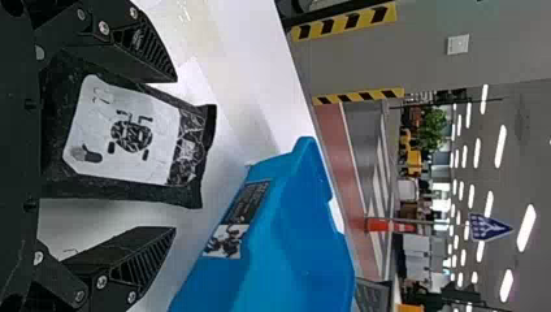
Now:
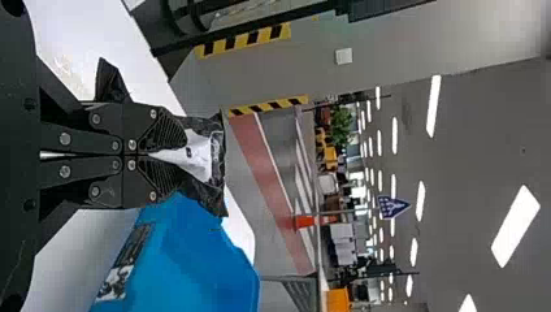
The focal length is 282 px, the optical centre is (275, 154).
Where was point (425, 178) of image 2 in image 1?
[537, 202]
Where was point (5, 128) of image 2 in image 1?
on the gripper
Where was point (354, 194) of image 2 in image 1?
[435, 206]
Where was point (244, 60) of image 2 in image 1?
[341, 46]
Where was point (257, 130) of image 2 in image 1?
[341, 122]
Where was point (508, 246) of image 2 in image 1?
out of view
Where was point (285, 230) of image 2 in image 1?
[355, 231]
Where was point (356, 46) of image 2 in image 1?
[476, 32]
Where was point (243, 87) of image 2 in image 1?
[334, 74]
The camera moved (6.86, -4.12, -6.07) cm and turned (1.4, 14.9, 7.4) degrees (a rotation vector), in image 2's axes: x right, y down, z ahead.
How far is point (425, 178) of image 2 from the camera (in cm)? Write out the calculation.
Match in image 1: (537, 202)
Lens distortion: small
Without the rotation = (537, 202) rotated by (-1.4, -14.9, -7.4) degrees = (429, 176)
Disparity in x = 429 - 425 = 4 px, too small to triangulate
Depth by eye ≈ 532.1 cm
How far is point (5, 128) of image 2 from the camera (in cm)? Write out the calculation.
Match in image 1: it moves with the camera, so can't triangulate
Depth by eye ≈ 8.8 cm
